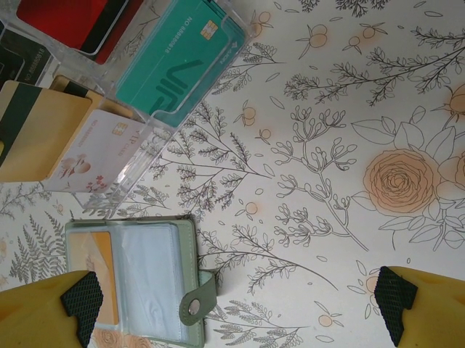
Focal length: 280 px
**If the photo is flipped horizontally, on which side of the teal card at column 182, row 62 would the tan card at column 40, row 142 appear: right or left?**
Right

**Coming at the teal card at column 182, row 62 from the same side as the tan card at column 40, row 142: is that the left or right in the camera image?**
Left

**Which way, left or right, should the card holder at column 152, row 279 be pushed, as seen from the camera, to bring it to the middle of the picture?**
Right

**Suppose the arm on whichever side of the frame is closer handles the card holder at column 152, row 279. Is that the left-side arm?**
Yes

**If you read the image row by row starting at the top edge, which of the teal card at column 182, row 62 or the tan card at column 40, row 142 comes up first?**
The teal card

